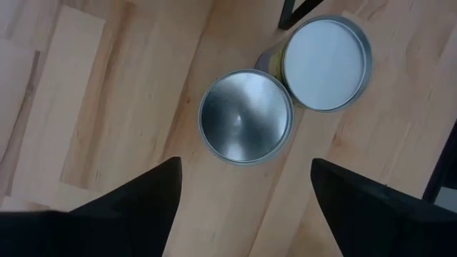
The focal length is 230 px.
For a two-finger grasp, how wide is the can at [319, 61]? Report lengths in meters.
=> About 0.07 meters
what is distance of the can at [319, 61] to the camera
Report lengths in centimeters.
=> About 17 centimeters
